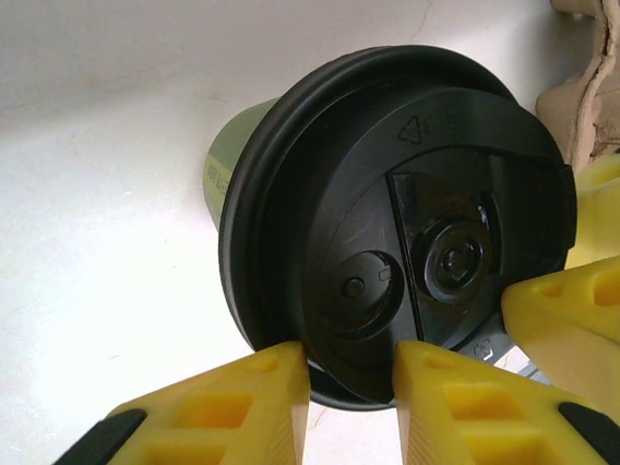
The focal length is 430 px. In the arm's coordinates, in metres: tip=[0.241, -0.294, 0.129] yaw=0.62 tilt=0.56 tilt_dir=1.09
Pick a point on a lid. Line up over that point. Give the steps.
Lid: pixel (408, 258)
Where the gripper would land: (350, 362)
Gap right in the picture ≈ 0.009 m
Gap up in the picture ≈ 0.024 m
Picture right, in the arm's axes = (cos(yaw), sin(yaw)) = (cos(0.62), sin(0.62)) = (0.814, 0.581)
Picture up, in the arm's axes = (-sin(yaw), cos(yaw)) = (-0.581, 0.814)
Move = gap right × picture right + gap up × picture up = 0.009 × (0.814, 0.581) + 0.024 × (-0.581, 0.814) = (-0.007, 0.025) m
Target = tip + move = (0.241, -0.294) + (-0.007, 0.025) = (0.234, -0.269) m
Length of the move = √((-0.007)² + 0.025²) = 0.026 m
Lined up already (within 0.02 m)? 0.026 ≥ 0.02, so no
